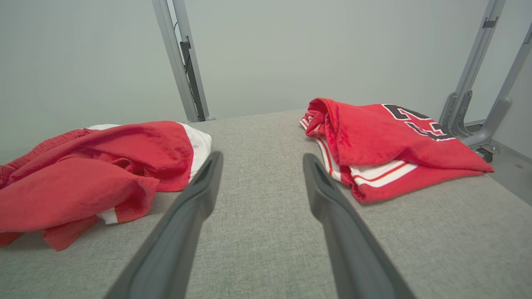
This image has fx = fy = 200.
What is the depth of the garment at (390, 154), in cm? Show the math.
Real size: about 20.0 cm
Opposite edges: (320, 148), (486, 163)
Apparent size = sqrt((486 - 320)^2 + (163 - 148)^2) = 167 px
Depth = focal length * real size / apparent size = 200 * 20.0 / 167 = 24.0 cm
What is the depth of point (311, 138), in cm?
30.5
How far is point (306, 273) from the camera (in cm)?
14.9
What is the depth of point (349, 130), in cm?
24.4
